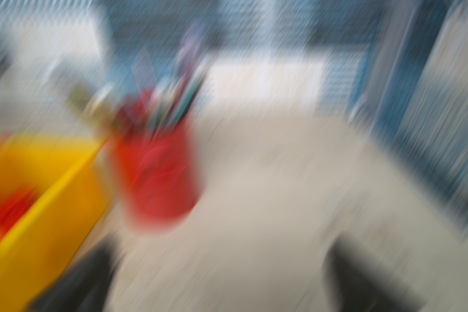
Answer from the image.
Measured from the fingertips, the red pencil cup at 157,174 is 13.1 cm away.
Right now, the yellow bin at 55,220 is 17.6 cm from the gripper tips.
